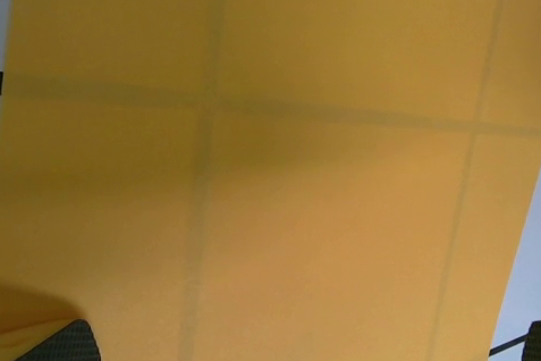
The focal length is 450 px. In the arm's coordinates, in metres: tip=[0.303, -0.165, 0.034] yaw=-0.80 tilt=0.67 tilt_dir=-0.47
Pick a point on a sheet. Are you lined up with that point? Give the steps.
Sheet: pixel (259, 161)
Going straight down, the gripper lands at: (245, 288)
Offset right in the picture ≈ 0.005 m
Offset up in the picture ≈ 0.033 m
Picture right, in the arm's axes = (cos(yaw), sin(yaw)) = (cos(-0.80), sin(-0.80)) = (0.697, -0.717)
Picture up, in the arm's axes = (-sin(yaw), cos(yaw)) = (0.717, 0.697)
Move = offset right × picture right + offset up × picture up = 0.005 × (0.697, -0.717) + 0.033 × (0.717, 0.697) = (0.027, 0.019) m
Target = tip + move = (0.303, -0.165) + (0.027, 0.019) = (0.330, -0.146) m
Length of the move = √(0.027² + 0.019²) = 0.033 m
Lined up (within 0.02 m)? 0.033 ≥ 0.02, so no
